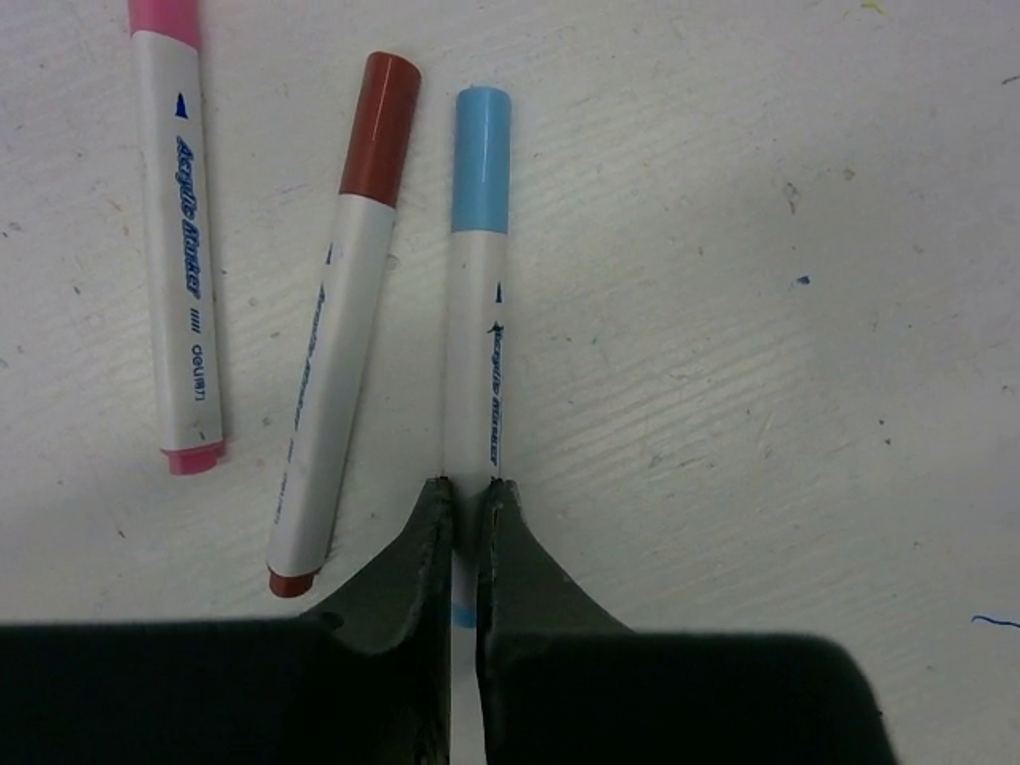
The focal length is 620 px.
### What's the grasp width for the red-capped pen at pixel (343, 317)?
My estimate is 0.5 inches.

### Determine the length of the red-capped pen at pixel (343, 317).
close to 4.8 inches

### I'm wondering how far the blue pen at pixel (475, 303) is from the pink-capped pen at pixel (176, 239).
The distance is about 2.6 inches.

